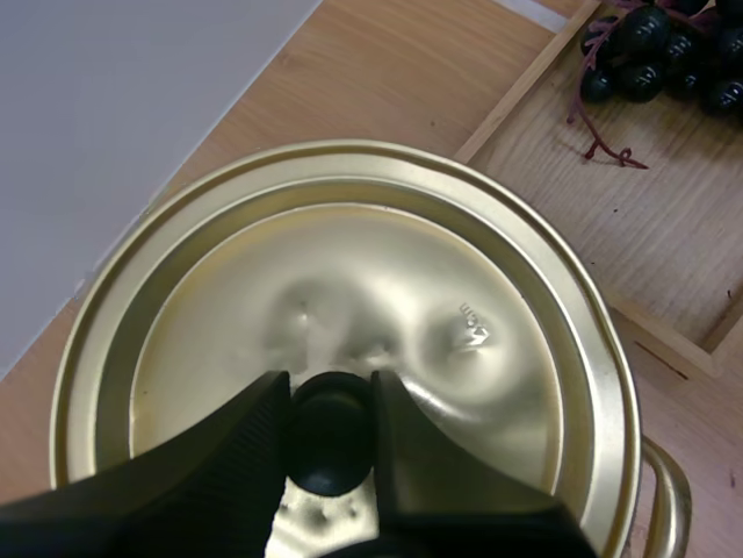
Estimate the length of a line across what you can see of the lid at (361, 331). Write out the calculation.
True span ≈ 16.0 cm
Edge pixels: (88, 295), (626, 366)
Span in the image = sqrt((626 - 88)^2 + (366 - 295)^2) = 543 px
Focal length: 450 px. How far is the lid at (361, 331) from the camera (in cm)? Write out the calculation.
Distance = focal length * true span / span in the image = 450 * 16.0 / 543 = 13.3 cm
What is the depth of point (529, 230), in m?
0.132
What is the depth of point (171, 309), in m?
0.145
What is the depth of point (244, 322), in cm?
14.3
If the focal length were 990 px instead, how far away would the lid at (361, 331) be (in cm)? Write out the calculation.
Distance = focal length * true span / span in the image = 990 * 16.0 / 543 = 29.2 cm
